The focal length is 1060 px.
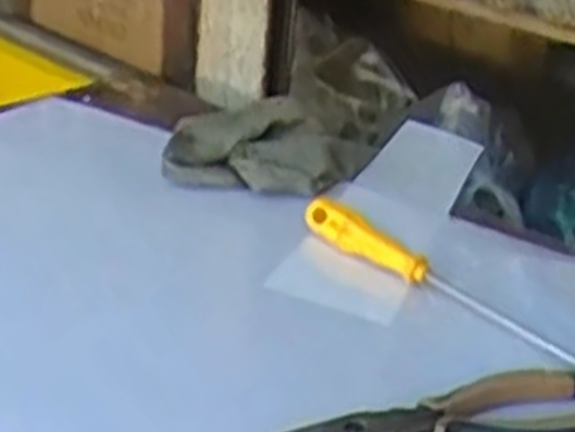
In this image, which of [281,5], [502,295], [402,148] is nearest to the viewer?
[502,295]

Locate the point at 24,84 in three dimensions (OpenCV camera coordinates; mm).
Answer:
(-406, -204, 1679)

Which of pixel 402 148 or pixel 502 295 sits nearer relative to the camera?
pixel 502 295

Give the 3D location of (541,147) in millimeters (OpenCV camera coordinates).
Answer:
(289, -78, 1196)

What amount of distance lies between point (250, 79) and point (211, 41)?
0.210 feet

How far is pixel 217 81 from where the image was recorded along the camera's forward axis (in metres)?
1.109

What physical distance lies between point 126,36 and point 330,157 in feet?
2.448

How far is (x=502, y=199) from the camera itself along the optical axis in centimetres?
109.2

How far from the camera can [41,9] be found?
1594 mm

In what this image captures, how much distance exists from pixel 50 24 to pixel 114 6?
13.7 cm

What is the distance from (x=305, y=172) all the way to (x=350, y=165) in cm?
5.1

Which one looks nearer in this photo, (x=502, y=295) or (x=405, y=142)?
(x=502, y=295)

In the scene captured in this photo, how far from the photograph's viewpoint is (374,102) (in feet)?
3.905

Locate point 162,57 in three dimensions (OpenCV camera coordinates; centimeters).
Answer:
(-17.2, -21.8, 147.5)

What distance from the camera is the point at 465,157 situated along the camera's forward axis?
881mm

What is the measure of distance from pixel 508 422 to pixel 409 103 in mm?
693

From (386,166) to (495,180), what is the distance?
227mm

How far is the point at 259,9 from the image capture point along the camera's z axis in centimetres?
103.7

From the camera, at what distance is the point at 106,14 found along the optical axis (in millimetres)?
1509

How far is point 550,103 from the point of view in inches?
44.36

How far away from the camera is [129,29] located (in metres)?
1.493

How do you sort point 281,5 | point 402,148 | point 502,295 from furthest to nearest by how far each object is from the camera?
1. point 281,5
2. point 402,148
3. point 502,295
